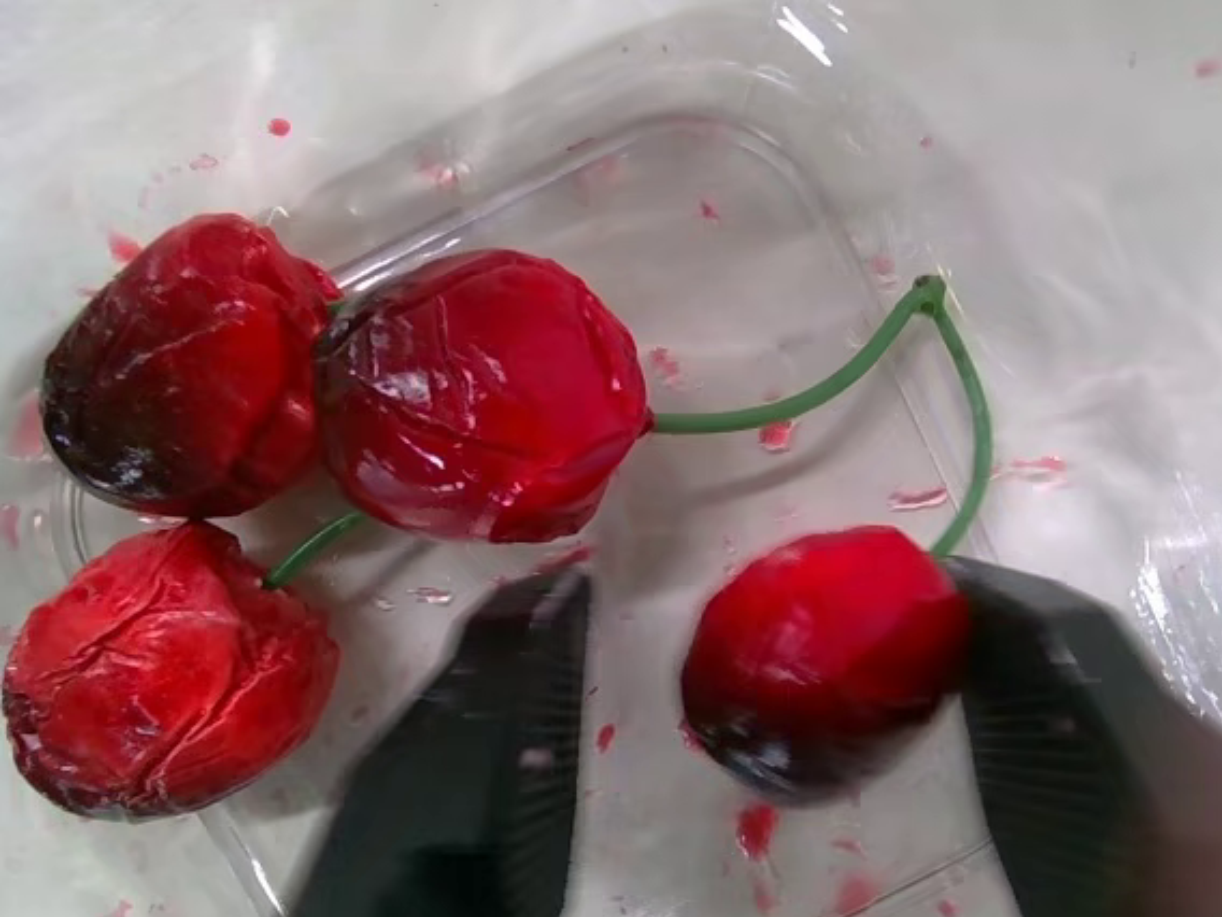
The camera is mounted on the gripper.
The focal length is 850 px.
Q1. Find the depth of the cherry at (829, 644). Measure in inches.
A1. The camera sees the cherry at (829, 644) at a depth of 3.1 inches.

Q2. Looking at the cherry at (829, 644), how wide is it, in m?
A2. To fit around the cherry at (829, 644), the fingers should spread 0.030 meters.

